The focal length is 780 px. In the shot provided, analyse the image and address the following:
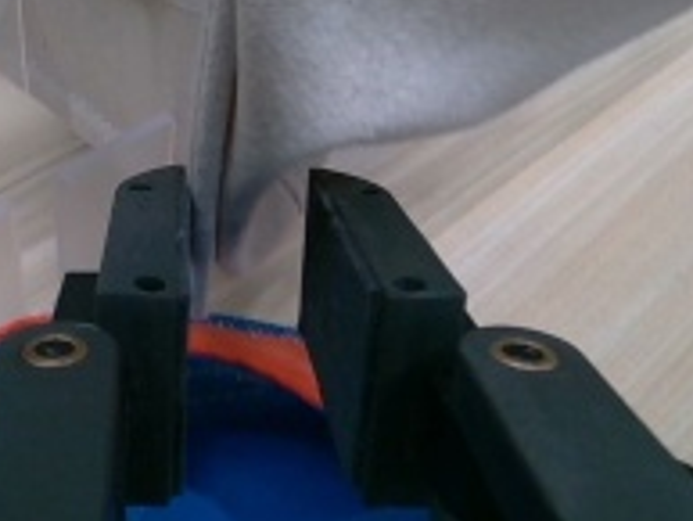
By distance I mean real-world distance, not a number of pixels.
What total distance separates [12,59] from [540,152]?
17.0 cm

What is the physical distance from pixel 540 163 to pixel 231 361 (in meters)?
0.159

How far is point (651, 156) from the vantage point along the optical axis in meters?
0.278

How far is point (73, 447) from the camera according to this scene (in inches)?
2.34

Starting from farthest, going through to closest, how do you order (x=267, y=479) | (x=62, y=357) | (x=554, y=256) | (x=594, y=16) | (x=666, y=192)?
(x=666, y=192) > (x=554, y=256) > (x=267, y=479) > (x=594, y=16) > (x=62, y=357)

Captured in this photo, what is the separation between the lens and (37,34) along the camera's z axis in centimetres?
18.1

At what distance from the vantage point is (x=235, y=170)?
11.0 cm

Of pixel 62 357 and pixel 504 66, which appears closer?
pixel 62 357

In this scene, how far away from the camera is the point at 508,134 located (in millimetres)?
273

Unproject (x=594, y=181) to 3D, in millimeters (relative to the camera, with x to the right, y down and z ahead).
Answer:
(76, -25, 266)

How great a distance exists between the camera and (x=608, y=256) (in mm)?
248

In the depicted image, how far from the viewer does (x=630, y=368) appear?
0.225 m

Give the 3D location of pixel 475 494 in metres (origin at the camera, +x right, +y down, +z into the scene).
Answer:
(0.011, 0.021, 0.073)

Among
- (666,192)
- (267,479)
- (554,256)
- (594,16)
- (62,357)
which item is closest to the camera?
(62,357)

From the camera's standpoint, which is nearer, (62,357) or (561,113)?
(62,357)

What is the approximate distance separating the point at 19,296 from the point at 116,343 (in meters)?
0.089

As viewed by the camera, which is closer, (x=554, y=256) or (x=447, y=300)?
(x=447, y=300)

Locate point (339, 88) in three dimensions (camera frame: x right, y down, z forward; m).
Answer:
(-0.001, -0.021, 0.098)

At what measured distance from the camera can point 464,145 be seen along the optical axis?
0.266 m

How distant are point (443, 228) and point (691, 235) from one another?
7.6cm

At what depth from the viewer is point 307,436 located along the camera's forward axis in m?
0.187

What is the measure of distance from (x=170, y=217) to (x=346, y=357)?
29 millimetres

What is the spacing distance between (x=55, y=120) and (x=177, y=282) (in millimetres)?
169
